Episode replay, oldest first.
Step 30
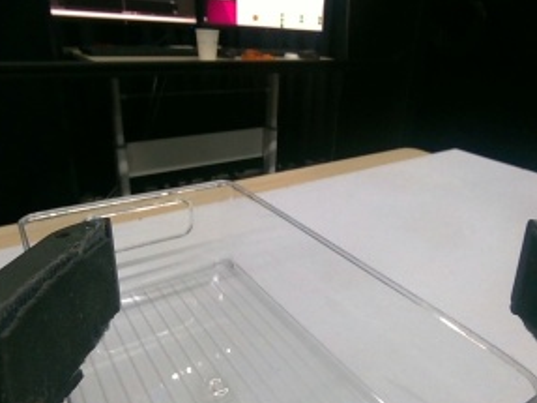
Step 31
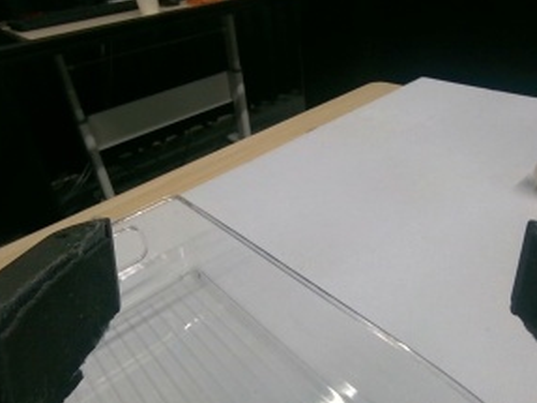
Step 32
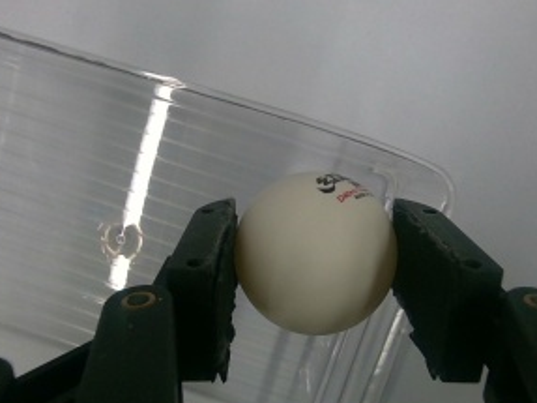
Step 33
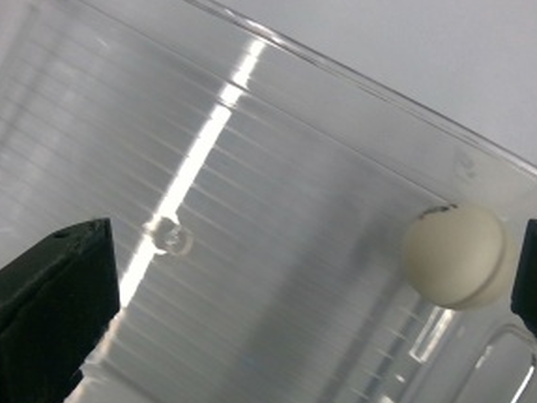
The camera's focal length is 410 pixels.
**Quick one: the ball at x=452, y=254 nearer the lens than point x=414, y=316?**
yes

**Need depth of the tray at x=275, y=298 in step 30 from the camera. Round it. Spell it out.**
thirty-two centimetres

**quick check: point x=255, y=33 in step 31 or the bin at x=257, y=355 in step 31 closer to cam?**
the bin at x=257, y=355 in step 31

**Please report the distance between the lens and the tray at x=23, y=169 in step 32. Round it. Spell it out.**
twenty-two centimetres

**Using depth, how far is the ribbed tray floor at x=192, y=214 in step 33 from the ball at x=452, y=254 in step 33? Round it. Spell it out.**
eleven centimetres

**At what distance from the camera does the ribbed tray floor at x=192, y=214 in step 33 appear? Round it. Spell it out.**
nineteen centimetres

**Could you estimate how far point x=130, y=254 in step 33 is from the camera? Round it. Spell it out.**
twenty centimetres

